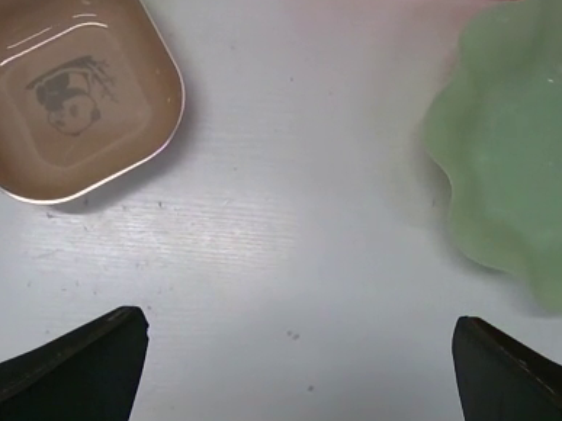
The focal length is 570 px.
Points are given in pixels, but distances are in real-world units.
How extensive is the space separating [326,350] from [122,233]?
6.56 inches

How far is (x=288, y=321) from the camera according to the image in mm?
406

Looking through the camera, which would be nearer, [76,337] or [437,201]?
[76,337]

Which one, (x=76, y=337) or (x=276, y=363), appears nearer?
(x=76, y=337)

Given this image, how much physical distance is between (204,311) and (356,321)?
10.9 centimetres

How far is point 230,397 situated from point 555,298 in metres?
0.242

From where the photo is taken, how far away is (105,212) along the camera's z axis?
1.348ft

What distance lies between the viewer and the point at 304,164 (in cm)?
42.0

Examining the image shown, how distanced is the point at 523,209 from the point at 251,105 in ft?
0.713

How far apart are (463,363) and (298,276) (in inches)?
10.98

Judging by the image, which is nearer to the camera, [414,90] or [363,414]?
[363,414]

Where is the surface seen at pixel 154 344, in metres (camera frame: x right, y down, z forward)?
(-0.088, 0.095, 0.401)

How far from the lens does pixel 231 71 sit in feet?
1.402

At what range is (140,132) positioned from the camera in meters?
0.414

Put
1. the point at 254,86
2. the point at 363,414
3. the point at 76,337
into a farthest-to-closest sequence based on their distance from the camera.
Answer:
the point at 254,86 > the point at 363,414 > the point at 76,337

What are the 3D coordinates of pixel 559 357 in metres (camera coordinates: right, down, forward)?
(0.210, 0.111, 0.408)

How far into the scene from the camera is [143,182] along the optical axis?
1.361 ft

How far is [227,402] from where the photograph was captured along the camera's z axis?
397 mm

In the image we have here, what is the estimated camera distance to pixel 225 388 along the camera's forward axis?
39.8 centimetres

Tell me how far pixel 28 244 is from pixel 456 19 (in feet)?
1.162

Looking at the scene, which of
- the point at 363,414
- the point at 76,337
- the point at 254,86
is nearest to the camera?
the point at 76,337

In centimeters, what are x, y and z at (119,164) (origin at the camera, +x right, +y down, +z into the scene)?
(-10.9, -3.1, 40.1)

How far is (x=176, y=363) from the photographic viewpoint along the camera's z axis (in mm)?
399
